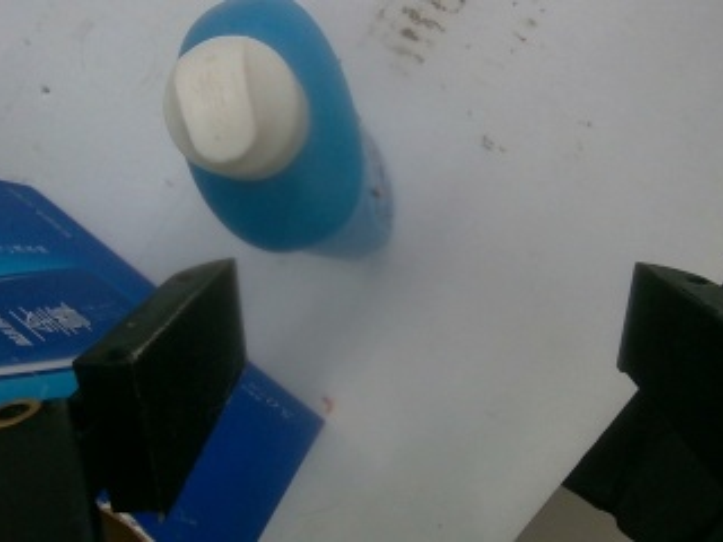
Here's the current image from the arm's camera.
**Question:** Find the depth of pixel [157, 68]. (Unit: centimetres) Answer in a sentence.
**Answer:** Measured from the camera, pixel [157, 68] is 31.3 cm away.

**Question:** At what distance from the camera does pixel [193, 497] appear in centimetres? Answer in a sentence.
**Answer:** The distance from the camera to pixel [193, 497] is 18.1 cm.

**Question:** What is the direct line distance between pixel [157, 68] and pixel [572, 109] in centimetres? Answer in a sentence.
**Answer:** The Euclidean distance from pixel [157, 68] to pixel [572, 109] measures 25.7 cm.

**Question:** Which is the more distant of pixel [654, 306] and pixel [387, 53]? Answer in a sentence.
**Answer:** From the camera's viewpoint, the farther of pixel [654, 306] and pixel [387, 53] is pixel [387, 53].

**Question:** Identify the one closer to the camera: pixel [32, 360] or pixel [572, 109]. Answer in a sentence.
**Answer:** Looking at pixel [32, 360] and pixel [572, 109], the camera sits closer to pixel [32, 360].

